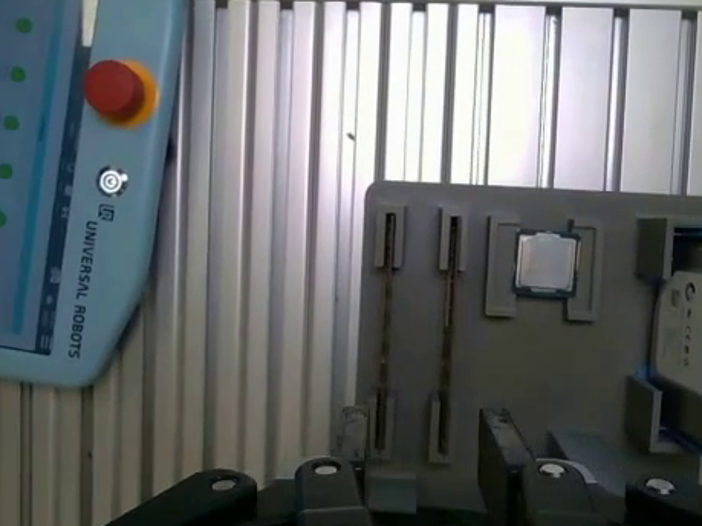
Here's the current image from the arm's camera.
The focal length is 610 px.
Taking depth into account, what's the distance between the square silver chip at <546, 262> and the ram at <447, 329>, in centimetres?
6.8 cm
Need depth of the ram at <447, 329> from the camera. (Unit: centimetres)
35.0 cm
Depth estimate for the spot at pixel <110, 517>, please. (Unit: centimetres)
38.9 cm
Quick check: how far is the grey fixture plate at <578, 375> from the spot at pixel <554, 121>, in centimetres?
15.0 cm
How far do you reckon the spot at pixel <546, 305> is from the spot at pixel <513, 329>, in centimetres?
2.4 cm
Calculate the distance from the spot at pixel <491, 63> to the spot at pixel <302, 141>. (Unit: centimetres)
12.1 cm
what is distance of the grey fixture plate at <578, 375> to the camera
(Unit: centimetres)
34.7 cm
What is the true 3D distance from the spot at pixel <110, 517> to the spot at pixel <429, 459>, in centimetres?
20.8 cm
